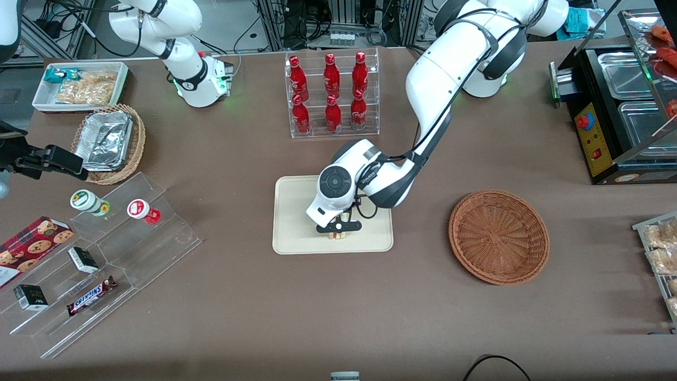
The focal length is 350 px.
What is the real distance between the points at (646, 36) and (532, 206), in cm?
57.6
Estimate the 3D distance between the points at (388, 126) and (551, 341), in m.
0.812
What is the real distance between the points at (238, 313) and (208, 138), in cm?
62.1
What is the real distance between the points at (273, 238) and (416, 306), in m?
0.476
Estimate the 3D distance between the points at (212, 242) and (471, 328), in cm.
81.4
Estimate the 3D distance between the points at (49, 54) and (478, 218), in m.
1.717
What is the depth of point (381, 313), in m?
1.004
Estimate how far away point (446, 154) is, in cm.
119.0
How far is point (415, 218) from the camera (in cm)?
110.7
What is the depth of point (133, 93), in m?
1.345
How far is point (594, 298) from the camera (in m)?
0.990
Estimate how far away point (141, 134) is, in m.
1.224
